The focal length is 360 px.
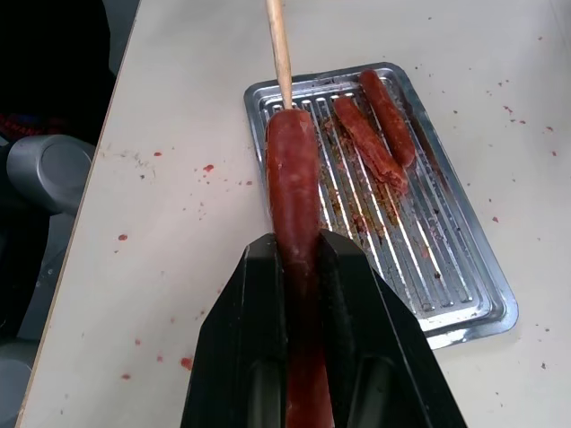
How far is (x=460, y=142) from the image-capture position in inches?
10.65

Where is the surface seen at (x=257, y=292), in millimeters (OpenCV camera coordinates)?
(-5, 15, 68)

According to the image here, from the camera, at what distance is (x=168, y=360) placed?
22.2 cm

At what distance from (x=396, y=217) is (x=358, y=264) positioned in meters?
0.179

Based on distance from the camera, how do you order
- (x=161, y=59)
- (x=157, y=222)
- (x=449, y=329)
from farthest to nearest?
(x=161, y=59) → (x=157, y=222) → (x=449, y=329)

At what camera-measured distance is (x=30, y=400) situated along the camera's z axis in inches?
8.48

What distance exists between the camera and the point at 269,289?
2.71 inches

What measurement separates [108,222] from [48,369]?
10.1 centimetres

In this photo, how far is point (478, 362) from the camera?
21.4 centimetres

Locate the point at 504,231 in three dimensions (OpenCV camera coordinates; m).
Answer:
(0.150, 0.012, 0.244)

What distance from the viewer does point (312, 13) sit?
12.76 inches

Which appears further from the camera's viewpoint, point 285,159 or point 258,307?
point 285,159

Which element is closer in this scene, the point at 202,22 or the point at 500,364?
the point at 500,364

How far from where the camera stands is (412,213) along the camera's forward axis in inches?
9.66

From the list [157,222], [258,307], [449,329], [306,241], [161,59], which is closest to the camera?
[258,307]

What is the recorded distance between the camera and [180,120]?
0.284 metres

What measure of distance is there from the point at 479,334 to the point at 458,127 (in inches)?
6.07

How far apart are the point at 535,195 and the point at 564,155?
44 mm

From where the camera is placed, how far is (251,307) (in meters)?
0.065

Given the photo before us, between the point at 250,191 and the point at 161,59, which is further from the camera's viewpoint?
the point at 161,59

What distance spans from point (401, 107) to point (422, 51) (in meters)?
0.067

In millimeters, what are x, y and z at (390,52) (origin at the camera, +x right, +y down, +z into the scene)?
(91, -139, 305)

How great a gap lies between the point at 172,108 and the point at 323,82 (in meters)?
0.125
